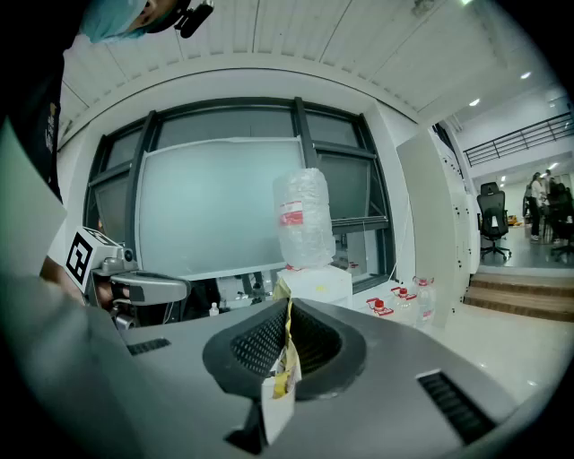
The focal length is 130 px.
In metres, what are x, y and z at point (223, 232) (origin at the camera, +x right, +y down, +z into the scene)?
(-0.548, 0.027, 1.071)

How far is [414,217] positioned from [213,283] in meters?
2.04

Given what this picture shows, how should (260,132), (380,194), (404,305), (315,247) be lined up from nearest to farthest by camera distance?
(315,247) → (404,305) → (260,132) → (380,194)

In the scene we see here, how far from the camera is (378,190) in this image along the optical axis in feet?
4.73

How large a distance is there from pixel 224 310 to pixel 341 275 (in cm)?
113.1

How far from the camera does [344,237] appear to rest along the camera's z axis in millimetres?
1611

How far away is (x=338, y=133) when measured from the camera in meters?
1.54

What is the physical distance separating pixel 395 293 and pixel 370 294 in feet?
0.94

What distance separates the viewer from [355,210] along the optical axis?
145.0 centimetres

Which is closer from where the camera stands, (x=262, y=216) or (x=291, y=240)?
(x=291, y=240)

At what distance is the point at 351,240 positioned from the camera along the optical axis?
163.4 cm

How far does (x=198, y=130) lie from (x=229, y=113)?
15.65 inches

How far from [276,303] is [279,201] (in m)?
0.57

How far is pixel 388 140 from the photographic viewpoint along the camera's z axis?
1.21 metres

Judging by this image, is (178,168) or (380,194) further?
(380,194)

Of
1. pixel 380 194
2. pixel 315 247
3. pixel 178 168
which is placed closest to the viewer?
pixel 315 247

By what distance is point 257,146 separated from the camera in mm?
1176

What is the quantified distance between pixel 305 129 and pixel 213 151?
3.060 feet

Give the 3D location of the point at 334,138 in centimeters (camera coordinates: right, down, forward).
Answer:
(59.5, -117.8, 150.9)

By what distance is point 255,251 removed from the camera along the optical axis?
111.9 cm

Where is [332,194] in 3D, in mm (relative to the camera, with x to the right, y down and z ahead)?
(462, -367, 1381)

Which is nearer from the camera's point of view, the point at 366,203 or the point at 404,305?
the point at 404,305

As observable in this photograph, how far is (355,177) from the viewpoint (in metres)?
1.48
